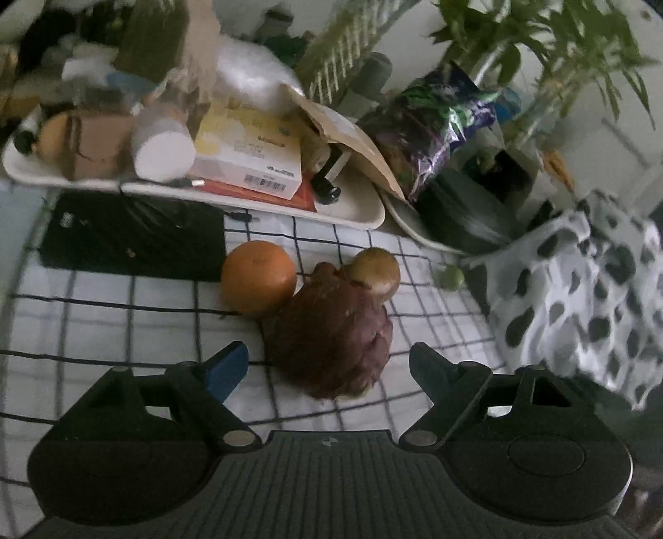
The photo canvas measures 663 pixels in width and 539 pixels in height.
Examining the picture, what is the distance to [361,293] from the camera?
0.603 ft

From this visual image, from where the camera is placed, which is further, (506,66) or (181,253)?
(506,66)

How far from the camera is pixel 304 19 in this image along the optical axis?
1.934 feet

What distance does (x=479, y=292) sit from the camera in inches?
15.66

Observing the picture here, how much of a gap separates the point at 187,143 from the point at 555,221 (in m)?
0.493

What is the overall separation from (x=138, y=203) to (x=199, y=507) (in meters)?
0.227

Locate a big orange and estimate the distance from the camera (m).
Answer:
[259, 277], 0.186 m

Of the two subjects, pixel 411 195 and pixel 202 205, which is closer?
pixel 202 205

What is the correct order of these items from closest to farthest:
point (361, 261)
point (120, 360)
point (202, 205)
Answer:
point (120, 360), point (202, 205), point (361, 261)

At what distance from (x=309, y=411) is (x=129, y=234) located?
0.589 ft

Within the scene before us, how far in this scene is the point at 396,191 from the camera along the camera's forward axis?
33.6 cm

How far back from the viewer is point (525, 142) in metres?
0.538

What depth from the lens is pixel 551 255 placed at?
0.367 metres

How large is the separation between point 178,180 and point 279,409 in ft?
0.647

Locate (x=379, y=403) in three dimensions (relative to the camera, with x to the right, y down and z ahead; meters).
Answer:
(0.040, 0.101, 0.227)

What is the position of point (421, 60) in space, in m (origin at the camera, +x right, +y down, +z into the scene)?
(0.290, -0.672, 0.762)

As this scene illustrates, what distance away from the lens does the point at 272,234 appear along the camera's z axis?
10.77 inches

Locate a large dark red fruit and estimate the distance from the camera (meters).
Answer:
(331, 331), 0.162 meters

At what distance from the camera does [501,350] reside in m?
0.358
